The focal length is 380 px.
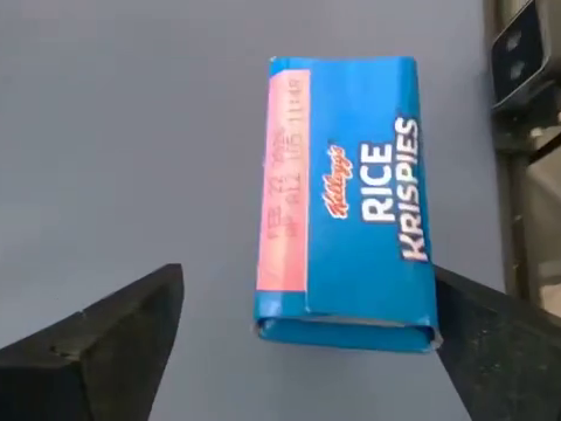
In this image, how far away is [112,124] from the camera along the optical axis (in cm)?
22.8

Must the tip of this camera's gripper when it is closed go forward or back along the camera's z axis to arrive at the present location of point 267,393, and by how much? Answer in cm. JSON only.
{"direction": "forward", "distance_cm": 7.7}

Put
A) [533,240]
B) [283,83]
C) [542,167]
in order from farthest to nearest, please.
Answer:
[542,167] > [533,240] > [283,83]

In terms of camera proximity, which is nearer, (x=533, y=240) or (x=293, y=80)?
(x=293, y=80)

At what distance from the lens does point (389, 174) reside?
0.266 feet

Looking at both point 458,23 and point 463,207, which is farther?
point 458,23

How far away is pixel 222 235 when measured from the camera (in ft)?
0.685

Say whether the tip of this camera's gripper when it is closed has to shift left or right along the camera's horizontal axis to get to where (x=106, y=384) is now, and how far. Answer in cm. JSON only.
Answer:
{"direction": "left", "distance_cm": 3.7}

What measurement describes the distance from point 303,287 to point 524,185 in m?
0.193

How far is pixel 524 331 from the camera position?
0.069 metres

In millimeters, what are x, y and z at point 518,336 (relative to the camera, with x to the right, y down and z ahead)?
(44, 23, 71)

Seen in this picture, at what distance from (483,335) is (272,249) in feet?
0.156

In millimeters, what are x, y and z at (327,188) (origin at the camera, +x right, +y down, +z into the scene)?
(10, -5, 80)

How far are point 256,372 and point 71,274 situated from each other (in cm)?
11.4

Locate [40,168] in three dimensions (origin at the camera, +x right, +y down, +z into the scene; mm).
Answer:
(-144, -25, 220)

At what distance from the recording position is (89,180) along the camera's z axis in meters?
0.218

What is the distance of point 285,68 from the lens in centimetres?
8.9

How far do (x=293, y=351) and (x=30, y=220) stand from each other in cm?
16.6

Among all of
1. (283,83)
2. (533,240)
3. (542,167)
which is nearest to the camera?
(283,83)

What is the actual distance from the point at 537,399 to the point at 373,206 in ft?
0.145

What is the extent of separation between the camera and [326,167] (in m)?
0.081

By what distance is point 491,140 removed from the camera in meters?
0.221

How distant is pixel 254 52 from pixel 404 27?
98mm

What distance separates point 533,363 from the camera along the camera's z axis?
6.7cm

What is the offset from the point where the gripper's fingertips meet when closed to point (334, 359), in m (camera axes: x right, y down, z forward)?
(0.021, 0.055, 0.081)

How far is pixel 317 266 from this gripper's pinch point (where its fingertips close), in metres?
0.037

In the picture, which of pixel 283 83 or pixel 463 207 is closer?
pixel 283 83
